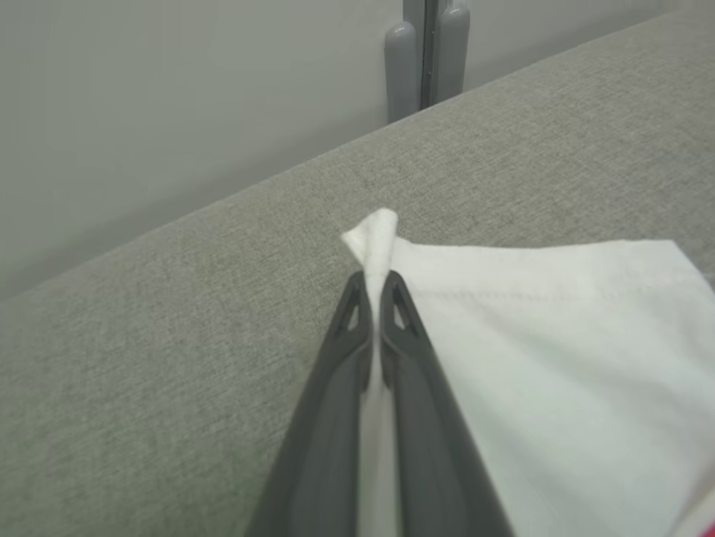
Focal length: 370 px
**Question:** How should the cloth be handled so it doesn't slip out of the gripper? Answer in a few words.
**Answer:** Pinch it firmly and lift slowly.

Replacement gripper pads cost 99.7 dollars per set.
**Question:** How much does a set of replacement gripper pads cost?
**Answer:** A set of replacement gripper pads costs 99.7 dollars.

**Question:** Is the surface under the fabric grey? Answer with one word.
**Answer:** Yes

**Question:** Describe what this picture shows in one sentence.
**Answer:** A dark two-jawed gripper is pinching a piece of white fabric above a grey textured surface, with a pale panel behind it.

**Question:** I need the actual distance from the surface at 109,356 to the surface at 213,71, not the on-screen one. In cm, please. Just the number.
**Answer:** 31.9

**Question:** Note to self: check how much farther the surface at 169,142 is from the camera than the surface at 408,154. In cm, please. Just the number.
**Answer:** 25.1

